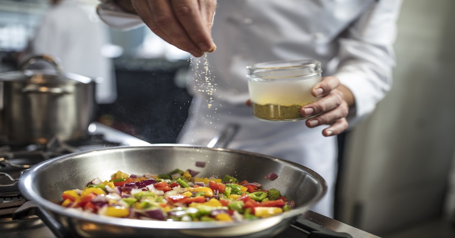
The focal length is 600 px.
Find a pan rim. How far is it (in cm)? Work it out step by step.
Position in the image: (153, 223)
Edge pixels: (19, 188), (321, 198)
Apparent size = √((321 - 19)² + (198 - 188)²) = 302 px
Actual size ≈ 31.5 cm
Distance = focal length × actual size / apparent size = 600 × 31.5 / 302 = 62.6 cm
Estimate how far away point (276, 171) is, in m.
0.82
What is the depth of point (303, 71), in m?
0.86
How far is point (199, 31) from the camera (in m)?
0.76
